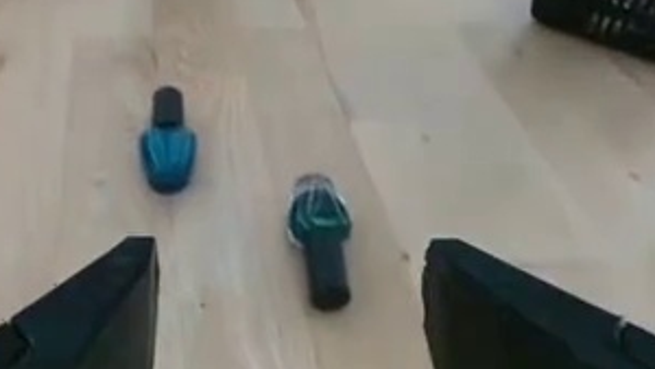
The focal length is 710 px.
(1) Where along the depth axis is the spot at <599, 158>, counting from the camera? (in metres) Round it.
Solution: 0.38 metres
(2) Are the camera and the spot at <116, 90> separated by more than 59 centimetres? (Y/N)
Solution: N
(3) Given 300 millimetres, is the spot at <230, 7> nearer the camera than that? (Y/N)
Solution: N
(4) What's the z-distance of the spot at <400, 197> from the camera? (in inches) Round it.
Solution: 13 inches
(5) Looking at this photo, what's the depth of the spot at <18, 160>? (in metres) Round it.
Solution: 0.31 metres
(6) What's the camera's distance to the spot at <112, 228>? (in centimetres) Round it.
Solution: 29 centimetres
